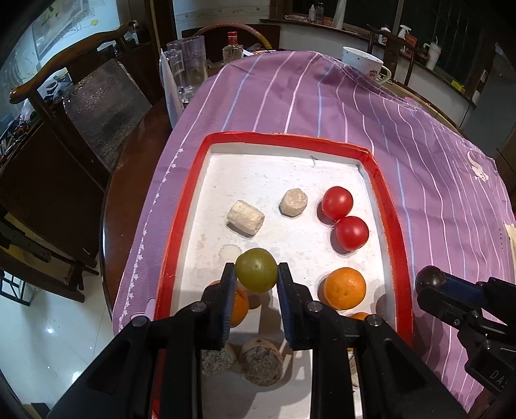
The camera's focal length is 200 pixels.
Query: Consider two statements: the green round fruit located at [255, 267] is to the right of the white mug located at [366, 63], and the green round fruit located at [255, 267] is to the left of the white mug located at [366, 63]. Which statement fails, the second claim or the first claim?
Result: the first claim
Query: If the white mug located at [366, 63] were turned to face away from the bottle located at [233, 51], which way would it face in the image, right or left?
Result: right
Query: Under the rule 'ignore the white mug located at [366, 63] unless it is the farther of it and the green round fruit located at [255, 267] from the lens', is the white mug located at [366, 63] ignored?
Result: no
